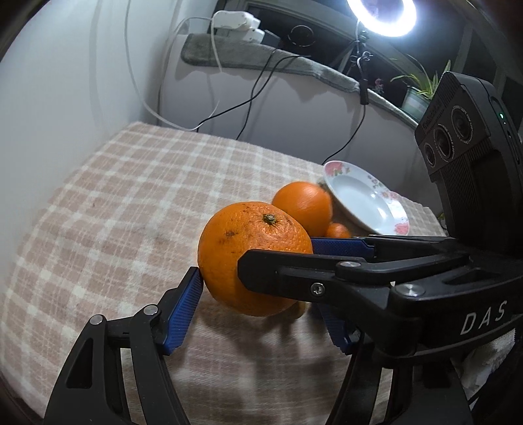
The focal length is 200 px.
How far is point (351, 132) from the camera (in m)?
0.473
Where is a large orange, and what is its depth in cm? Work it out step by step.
Position in the image: (302, 199)
Opposite edges: (285, 185), (329, 224)
Size in the image = sqrt((329 - 285)^2 + (224 - 185)^2) = 59 px
Physical size ≈ 5.9 cm
Depth = focal length * physical size / size in the image = 200 * 5.9 / 59 = 20.0 cm
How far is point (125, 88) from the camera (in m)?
0.251
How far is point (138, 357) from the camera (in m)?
0.045
